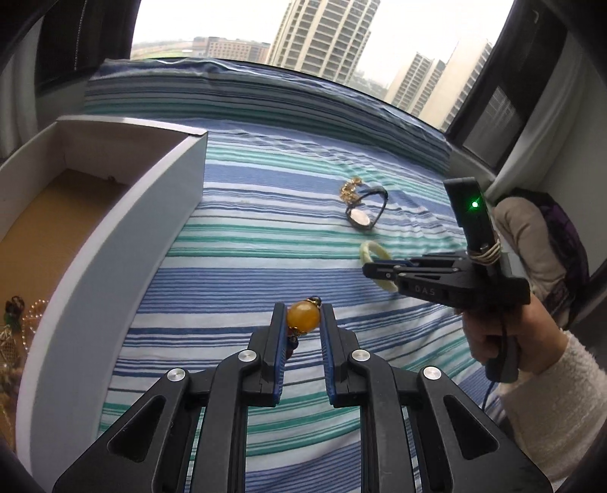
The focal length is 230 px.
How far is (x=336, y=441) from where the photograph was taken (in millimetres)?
161

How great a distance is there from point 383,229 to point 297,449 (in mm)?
347

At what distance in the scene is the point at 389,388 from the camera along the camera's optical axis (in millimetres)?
61

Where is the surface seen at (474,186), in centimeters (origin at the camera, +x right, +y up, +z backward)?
(13.0, 4.8, -13.6)

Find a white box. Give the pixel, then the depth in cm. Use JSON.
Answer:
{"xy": [113, 242], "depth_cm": 12.3}

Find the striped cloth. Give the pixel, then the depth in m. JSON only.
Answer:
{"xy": [265, 242], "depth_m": 0.286}

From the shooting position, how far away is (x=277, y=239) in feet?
0.970

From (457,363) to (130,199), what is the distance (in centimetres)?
42.2

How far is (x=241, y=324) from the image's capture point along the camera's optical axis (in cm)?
21.2

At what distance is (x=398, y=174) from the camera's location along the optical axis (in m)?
0.579

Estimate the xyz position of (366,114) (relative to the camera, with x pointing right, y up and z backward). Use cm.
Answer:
(18.9, 39.3, -57.5)

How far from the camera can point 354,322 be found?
0.252 meters

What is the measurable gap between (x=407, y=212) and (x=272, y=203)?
0.951ft

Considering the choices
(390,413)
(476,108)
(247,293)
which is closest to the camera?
(390,413)

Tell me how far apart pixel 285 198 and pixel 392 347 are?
25.8 cm

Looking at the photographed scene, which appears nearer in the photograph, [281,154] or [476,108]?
[281,154]

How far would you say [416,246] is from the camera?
0.388 m

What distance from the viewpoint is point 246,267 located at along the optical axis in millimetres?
256

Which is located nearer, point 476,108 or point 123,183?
point 123,183
